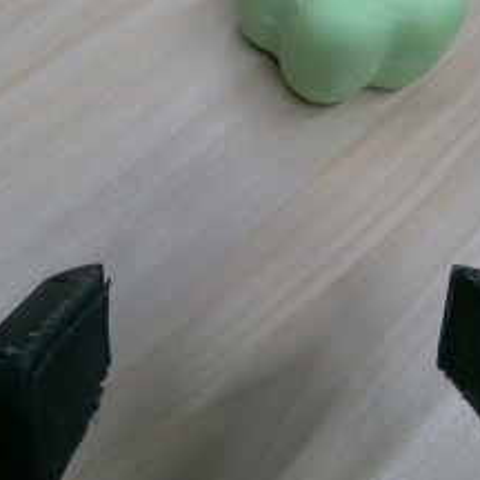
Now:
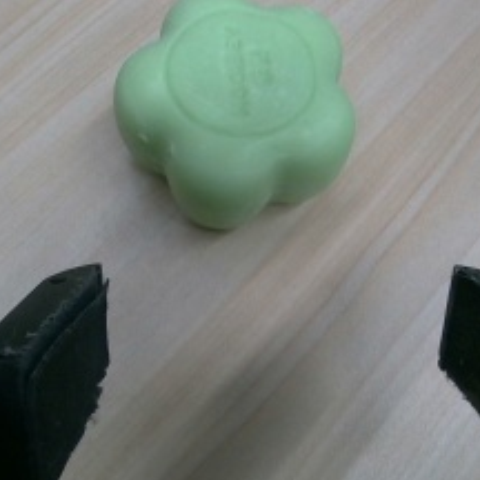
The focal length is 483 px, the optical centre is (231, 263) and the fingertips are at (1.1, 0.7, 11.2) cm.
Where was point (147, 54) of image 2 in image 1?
out of view
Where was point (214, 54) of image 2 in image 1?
out of view
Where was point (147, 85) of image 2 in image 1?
out of view
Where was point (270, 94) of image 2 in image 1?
out of view
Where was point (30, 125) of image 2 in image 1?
out of view
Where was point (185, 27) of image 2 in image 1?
out of view
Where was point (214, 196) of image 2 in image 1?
[334, 49]
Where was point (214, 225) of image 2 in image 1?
[317, 98]
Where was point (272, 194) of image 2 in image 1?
[380, 64]
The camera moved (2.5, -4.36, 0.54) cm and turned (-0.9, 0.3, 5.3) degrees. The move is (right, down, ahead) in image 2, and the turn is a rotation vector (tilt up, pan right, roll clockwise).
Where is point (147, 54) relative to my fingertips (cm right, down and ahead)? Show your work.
Same point in image 1: out of view, so can't triangulate
Estimated depth: about 12.3 cm
Right of the camera = (x - centre x) * depth / focal length = (147 - 231) * 12.3 / 483 = -2.1 cm
Down from the camera = (y - centre y) * depth / focal length = (54 - 263) * 12.3 / 483 = -5.3 cm
Offset = (right, down, depth) - fingertips = (-2.1, -5.3, 12.3) - (1.1, 0.7, 11.2) = (-3.2, -6.0, 1.1) cm
Is that point where the fingertips would close? no
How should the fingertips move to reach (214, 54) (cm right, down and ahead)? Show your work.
Same point in image 1: out of view, so can't triangulate
Estimated depth: about 12.2 cm
Right of the camera = (x - centre x) * depth / focal length = (214 - 231) * 12.2 / 483 = -0.4 cm
Down from the camera = (y - centre y) * depth / focal length = (54 - 263) * 12.2 / 483 = -5.3 cm
Offset = (right, down, depth) - fingertips = (-0.4, -5.3, 12.2) - (1.1, 0.7, 11.2) = (-1.5, -6.0, 1.0) cm
Is that point where the fingertips would close? no
